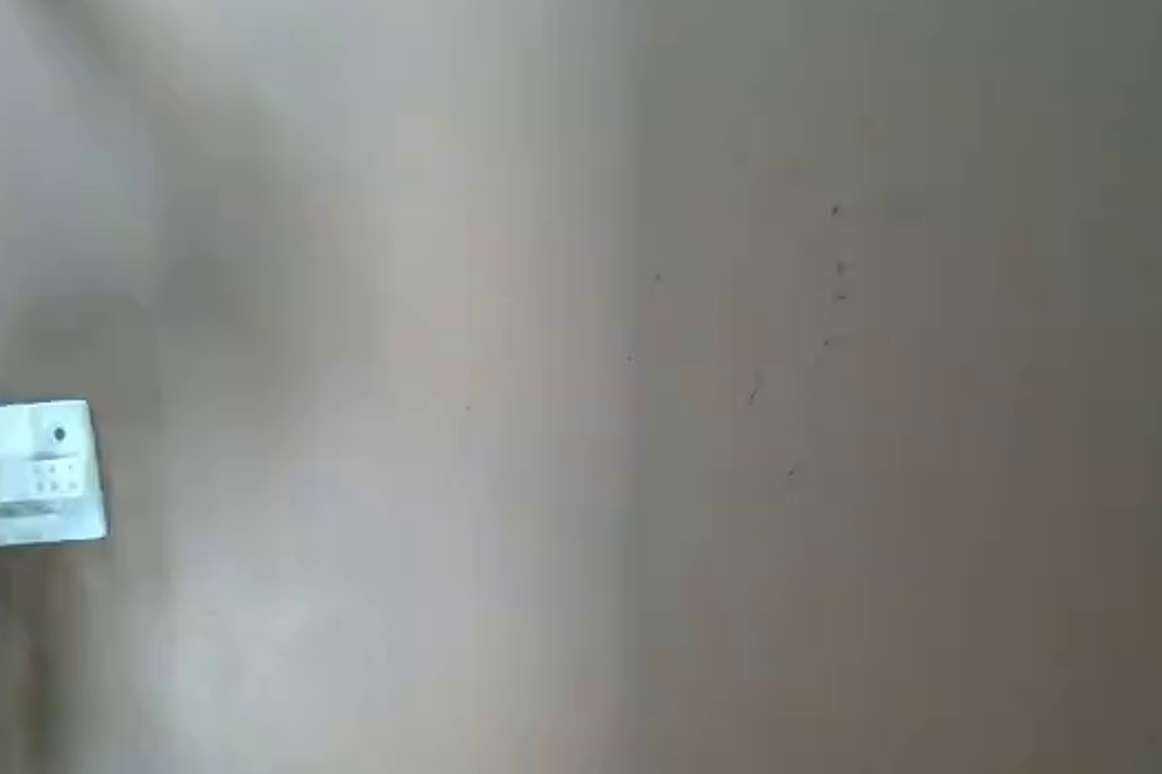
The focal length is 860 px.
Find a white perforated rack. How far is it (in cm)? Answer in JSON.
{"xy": [16, 465], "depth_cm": 61.0}
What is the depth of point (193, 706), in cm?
63.6
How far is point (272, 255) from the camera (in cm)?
59.3
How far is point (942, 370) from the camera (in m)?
0.570
